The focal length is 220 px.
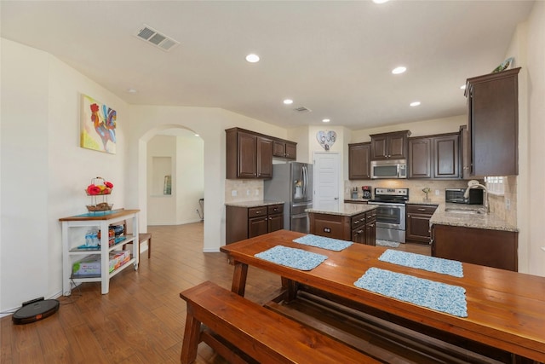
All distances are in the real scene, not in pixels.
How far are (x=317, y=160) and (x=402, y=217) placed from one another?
2.30 metres

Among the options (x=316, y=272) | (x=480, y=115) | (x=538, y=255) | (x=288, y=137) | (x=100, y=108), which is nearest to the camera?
(x=316, y=272)

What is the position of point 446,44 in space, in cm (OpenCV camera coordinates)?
(179, -141, 226)

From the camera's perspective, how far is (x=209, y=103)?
396 cm

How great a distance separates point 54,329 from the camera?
6.45ft

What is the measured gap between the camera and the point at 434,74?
9.53 ft

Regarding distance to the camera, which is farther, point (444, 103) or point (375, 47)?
point (444, 103)

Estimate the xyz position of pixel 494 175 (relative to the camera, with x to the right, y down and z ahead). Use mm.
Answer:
(2046, -63, 2027)

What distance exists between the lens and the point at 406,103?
13.1 feet

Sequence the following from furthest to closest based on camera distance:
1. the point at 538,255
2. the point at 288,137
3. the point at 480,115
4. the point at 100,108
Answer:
the point at 288,137
the point at 100,108
the point at 480,115
the point at 538,255

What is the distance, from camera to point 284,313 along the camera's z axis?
200cm

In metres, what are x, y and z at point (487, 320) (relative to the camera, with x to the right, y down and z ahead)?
(0.86, 0.55, 0.88)

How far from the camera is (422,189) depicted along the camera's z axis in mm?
5109

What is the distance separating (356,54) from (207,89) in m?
2.14

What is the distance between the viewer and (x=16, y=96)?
2.24 meters

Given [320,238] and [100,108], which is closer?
[320,238]

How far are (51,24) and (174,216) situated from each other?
5.50 metres

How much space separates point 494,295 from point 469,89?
6.66 feet

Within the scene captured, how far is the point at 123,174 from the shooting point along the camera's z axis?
3816 mm

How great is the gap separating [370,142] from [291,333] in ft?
17.2

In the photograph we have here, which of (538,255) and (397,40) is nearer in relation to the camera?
(538,255)

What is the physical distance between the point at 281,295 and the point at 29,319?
235 cm

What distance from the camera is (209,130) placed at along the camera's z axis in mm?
4188
